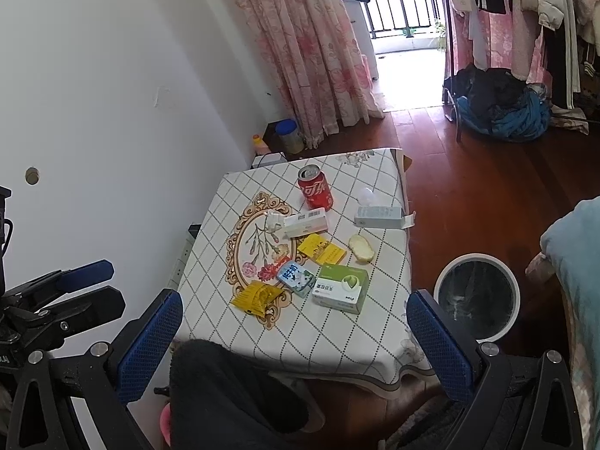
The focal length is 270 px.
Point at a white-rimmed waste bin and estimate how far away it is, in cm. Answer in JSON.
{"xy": [477, 295], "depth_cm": 64.2}
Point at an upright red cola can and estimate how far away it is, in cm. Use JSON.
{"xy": [315, 187], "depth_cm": 57.3}
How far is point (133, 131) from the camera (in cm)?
74.2
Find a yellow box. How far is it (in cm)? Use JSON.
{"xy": [322, 250], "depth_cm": 55.3}
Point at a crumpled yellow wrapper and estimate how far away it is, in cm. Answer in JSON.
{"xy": [256, 298], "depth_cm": 49.3}
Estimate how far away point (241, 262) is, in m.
0.619
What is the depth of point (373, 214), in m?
0.548
